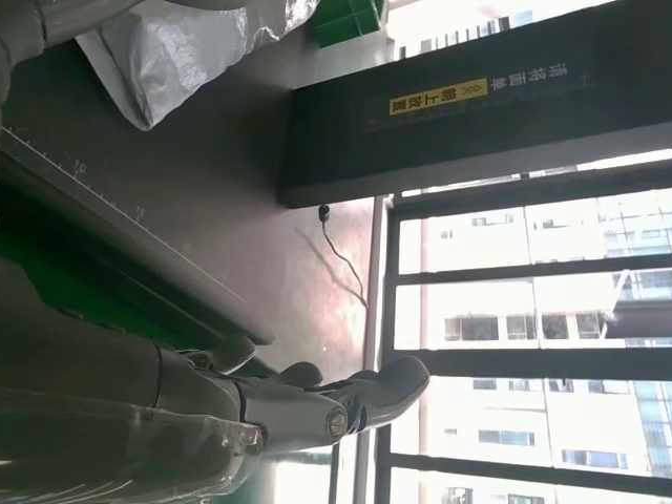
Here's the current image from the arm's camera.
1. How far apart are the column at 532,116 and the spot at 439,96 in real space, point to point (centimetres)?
8.7 cm
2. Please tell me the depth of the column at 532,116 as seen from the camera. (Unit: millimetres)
378 mm
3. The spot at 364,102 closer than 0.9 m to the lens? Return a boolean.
true
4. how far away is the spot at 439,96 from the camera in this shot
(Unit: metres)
0.425 m
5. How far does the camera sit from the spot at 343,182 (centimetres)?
43.9 cm
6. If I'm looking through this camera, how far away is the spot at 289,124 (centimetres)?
50.3 cm
